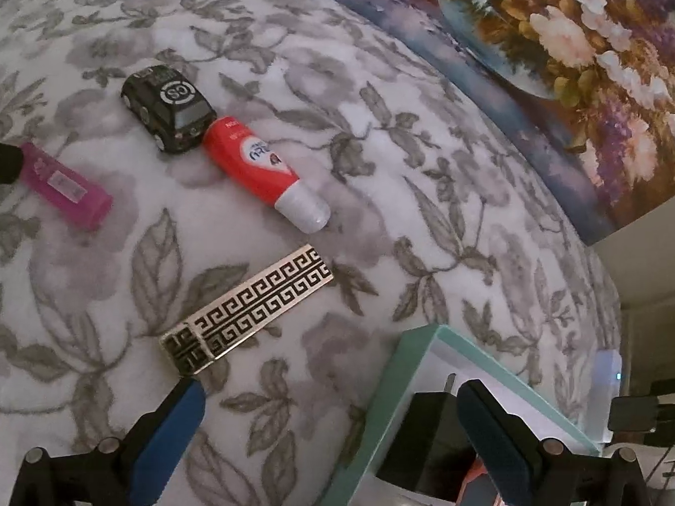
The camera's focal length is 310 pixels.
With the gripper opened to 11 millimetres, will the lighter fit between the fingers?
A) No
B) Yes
A) No
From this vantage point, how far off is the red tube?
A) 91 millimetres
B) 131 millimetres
B) 131 millimetres
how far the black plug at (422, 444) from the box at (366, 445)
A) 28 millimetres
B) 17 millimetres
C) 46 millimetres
A) 28 millimetres
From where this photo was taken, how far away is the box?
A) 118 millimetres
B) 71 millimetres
A) 118 millimetres
